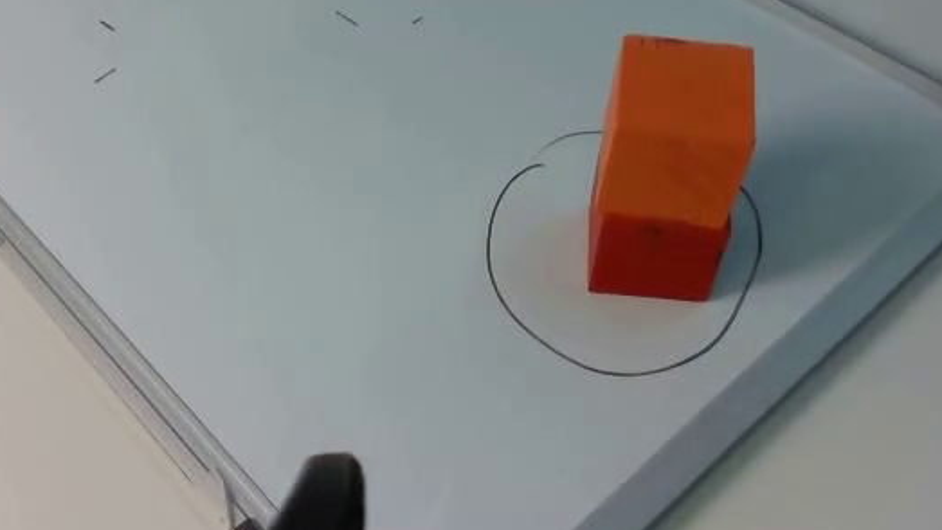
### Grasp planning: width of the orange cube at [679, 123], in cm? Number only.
5.3

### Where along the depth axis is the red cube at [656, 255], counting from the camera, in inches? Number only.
17.8

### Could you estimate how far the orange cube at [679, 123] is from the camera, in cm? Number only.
40.4

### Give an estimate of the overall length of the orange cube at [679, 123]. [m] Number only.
0.113

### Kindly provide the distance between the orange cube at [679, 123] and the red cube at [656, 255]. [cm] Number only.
7.0

